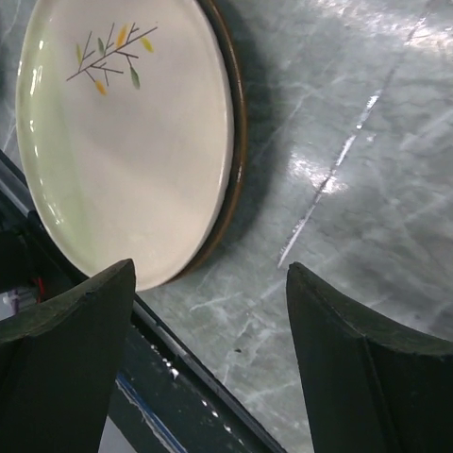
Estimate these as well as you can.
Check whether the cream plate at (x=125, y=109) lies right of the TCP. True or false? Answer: False
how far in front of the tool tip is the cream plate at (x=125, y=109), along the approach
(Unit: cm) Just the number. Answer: 12.1
